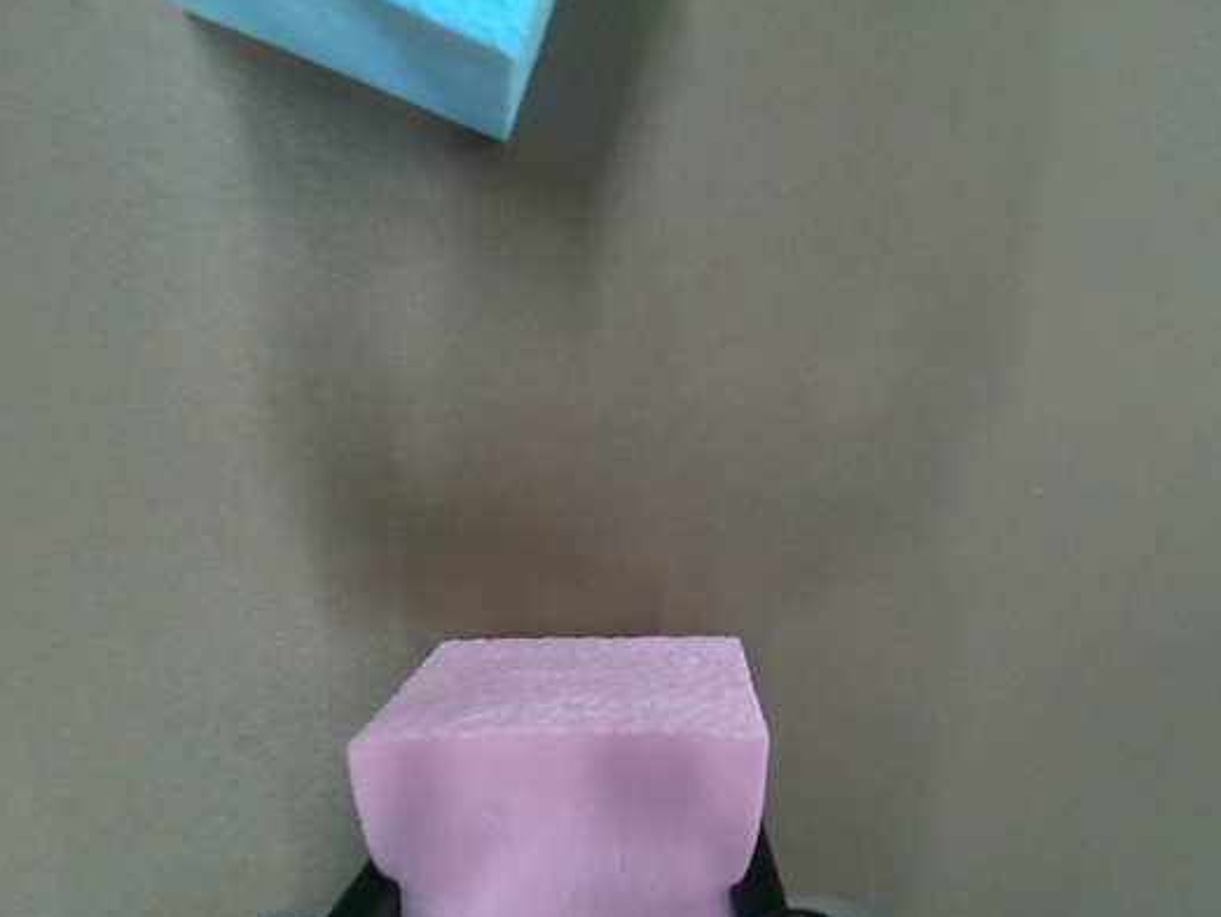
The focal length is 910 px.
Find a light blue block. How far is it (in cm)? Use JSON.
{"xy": [440, 31], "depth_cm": 10.7}
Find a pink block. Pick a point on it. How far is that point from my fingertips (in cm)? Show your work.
Where the fingertips would meet: at (577, 850), depth: about 16.4 cm
Pink block: at (562, 791), depth: about 12.2 cm
Ahead = object depth - fingertip depth = 12.2 - 16.4 = -4.2 cm
Right of the fingertips: about 0.1 cm
Down from the fingertips: about -2.3 cm
Total distance = sqrt(ahead^2 + right^2 + down^2) = sqrt((-4.2)^2 + 0.1^2 + (-2.3)^2) = 4.8 cm
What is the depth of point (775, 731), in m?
0.200
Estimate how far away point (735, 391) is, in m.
0.181
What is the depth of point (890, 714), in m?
0.203
